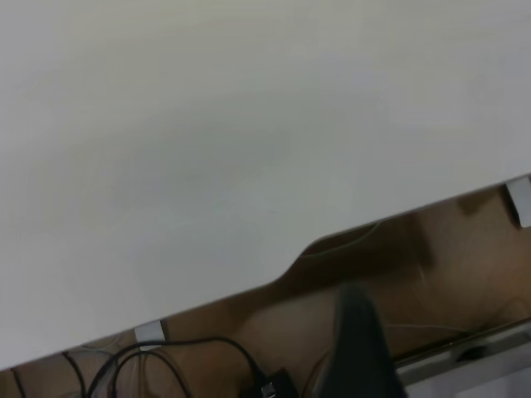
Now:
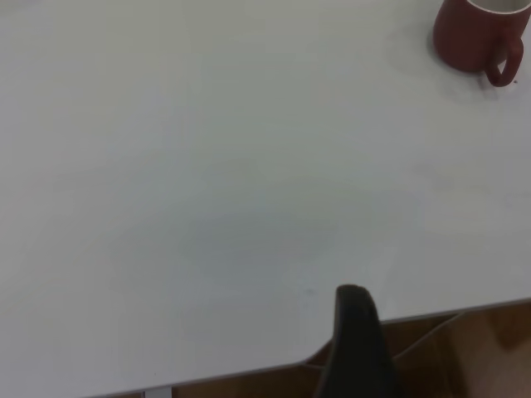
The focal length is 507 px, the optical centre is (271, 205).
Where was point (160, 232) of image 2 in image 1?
[104, 173]
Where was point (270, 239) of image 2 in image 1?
[223, 164]
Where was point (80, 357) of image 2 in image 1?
[46, 316]
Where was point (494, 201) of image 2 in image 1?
[450, 89]
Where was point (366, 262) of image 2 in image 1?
[325, 174]
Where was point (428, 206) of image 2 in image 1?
[383, 104]
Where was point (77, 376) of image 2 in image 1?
[47, 335]
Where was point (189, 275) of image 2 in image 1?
[144, 215]
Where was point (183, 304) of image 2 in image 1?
[143, 246]
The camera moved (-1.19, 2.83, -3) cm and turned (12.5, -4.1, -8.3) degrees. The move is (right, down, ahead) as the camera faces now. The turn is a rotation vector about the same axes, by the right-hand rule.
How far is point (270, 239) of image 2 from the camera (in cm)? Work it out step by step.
Same point in image 1: (223, 164)
Lens distortion: small
Without the rotation = (223, 164) rotated by (-12.5, 4.1, 8.3) degrees = (258, 271)
Parallax in y = 271 - 239 = 32 px
Pixels from centre = 271 - 205 = 66 px
Depth = (focal length * move down - pixels from centre * move ahead) / parallax = (507 * 2.83 - 66 * (-3)) / 32 = (1434.81 - (-198)) / 32 = 1632.81 / 32 = 51.0 cm
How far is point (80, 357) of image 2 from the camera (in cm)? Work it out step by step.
Same point in image 1: (46, 316)
Lens distortion: small
Without the rotation = (46, 316) rotated by (-12.5, 4.1, 8.3) degrees = (53, 400)
Parallax in y = 400 - 357 = 43 px
Pixels from centre = 400 - 205 = 195 px
Depth = (focal length * move down - pixels from centre * move ahead) / parallax = (507 * 2.83 - 195 * (-3)) / 43 = (1434.81 - (-585)) / 43 = 2019.81 / 43 = 47.0 cm
